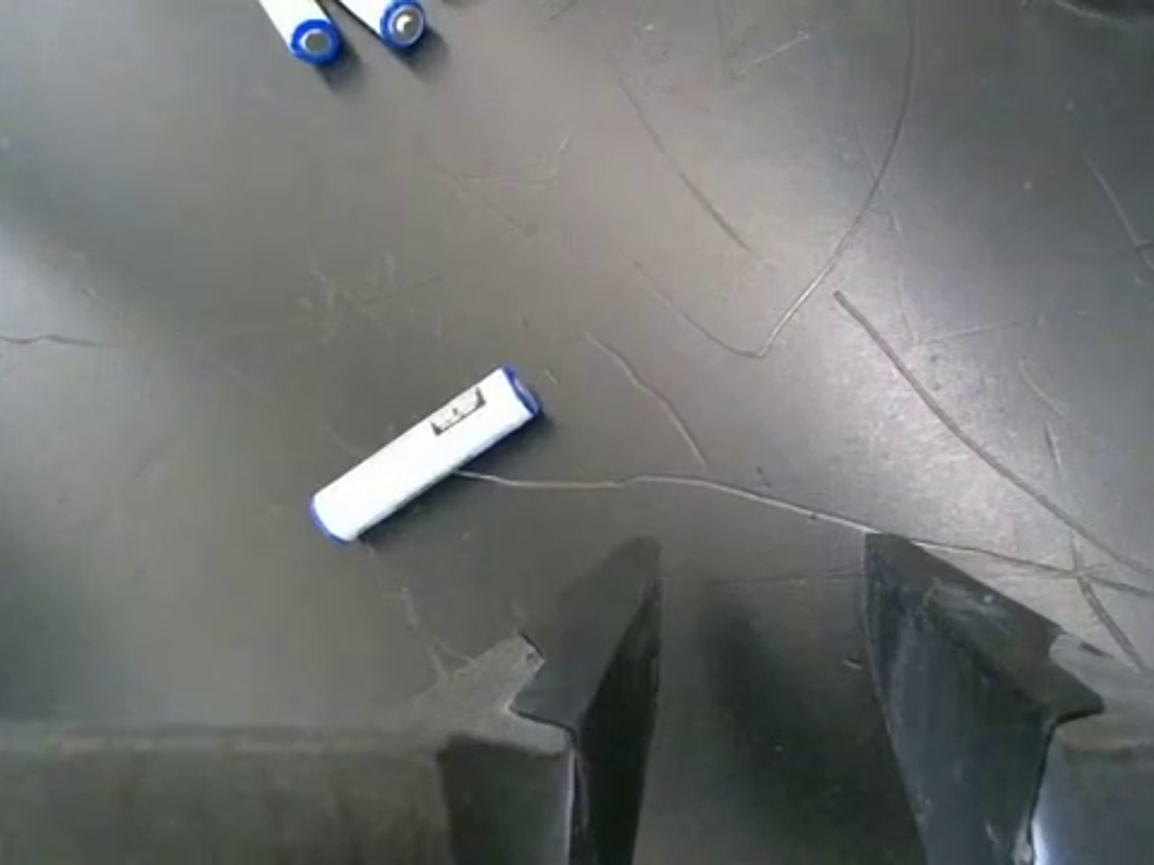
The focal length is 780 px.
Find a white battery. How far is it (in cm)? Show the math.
Pixel: (494, 407)
Edges: (320, 525), (525, 387)
Apparent size = √((525 - 320)² + (525 - 387)²) = 247 px
Real size ≈ 4.3 cm
Distance = focal length · real size / apparent size = 780 · 4.3 / 247 = 13.6 cm
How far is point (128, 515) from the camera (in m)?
0.158
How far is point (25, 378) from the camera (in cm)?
17.1
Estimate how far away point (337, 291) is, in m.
0.159
